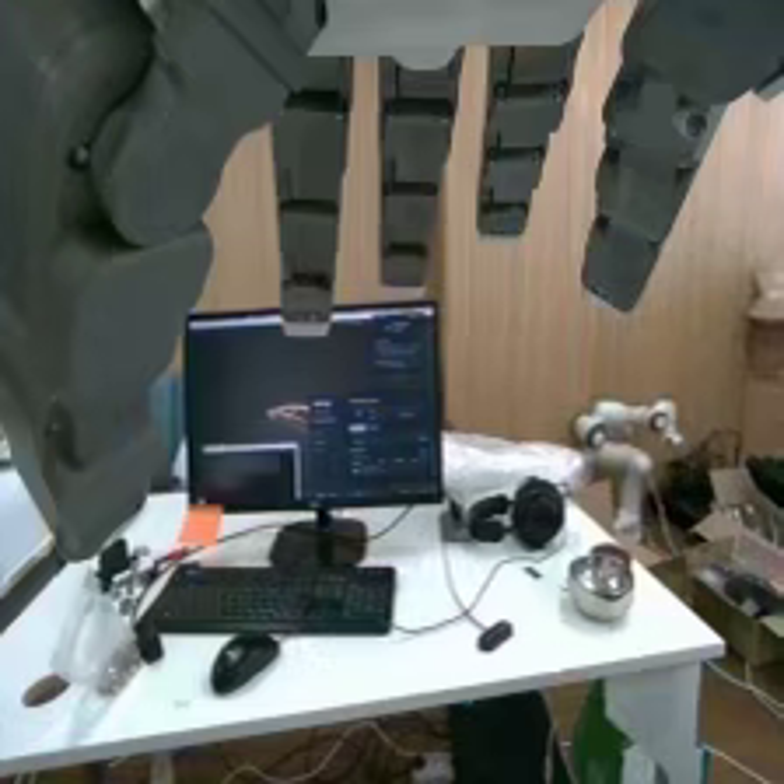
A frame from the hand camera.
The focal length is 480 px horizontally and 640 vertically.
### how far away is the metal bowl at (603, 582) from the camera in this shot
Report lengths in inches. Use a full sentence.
From the viewpoint of this photo, the metal bowl at (603, 582) is 32.8 inches away.

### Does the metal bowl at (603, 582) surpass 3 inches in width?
Yes.

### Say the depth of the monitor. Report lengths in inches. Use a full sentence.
Seen from the camera, the monitor lies at a depth of 40.0 inches.

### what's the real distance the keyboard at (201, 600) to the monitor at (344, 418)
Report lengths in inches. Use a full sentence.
The 3D distance between the keyboard at (201, 600) and the monitor at (344, 418) comes to 14.9 inches.

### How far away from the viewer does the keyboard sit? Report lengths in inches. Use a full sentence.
In this image, the depth of the keyboard is roughly 34.5 inches.

